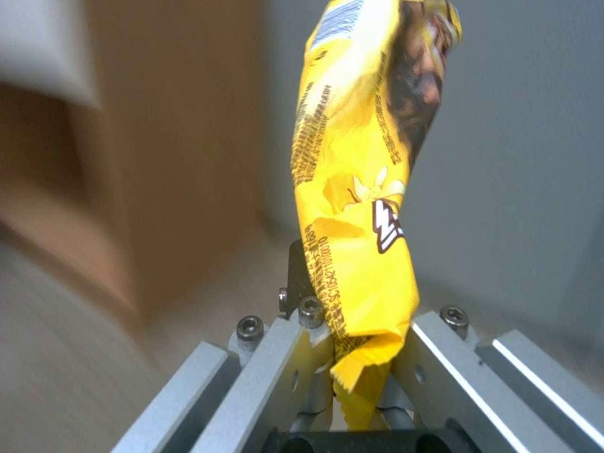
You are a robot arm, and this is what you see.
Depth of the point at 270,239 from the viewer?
approx. 0.502m

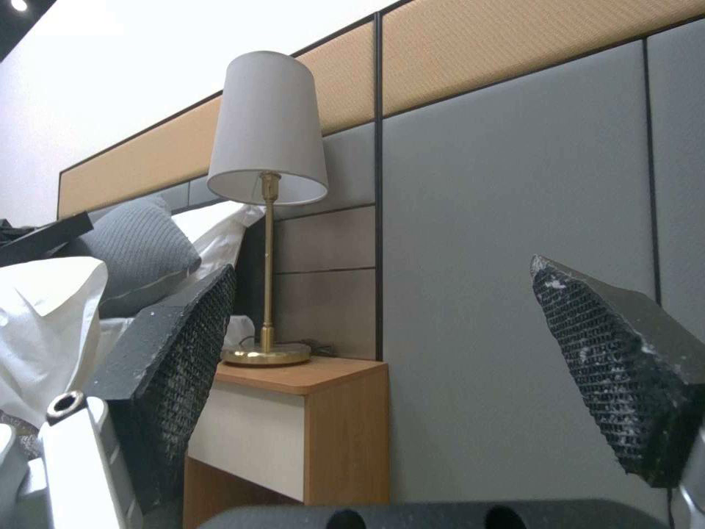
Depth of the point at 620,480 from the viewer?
approx. 0.546m

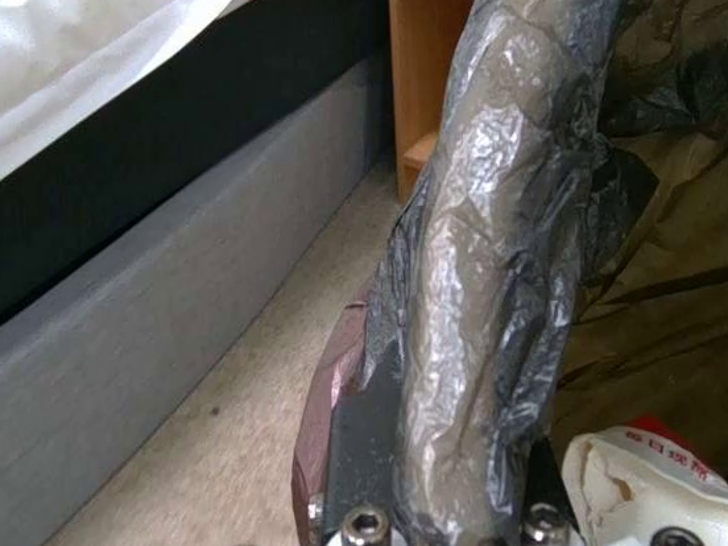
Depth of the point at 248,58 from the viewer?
approx. 0.776m

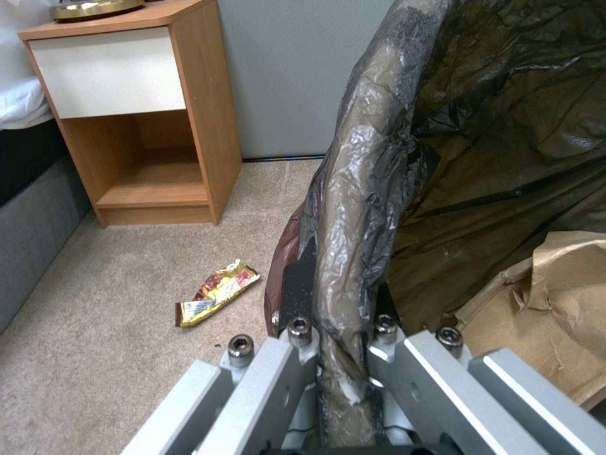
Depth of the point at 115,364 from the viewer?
approx. 0.593m

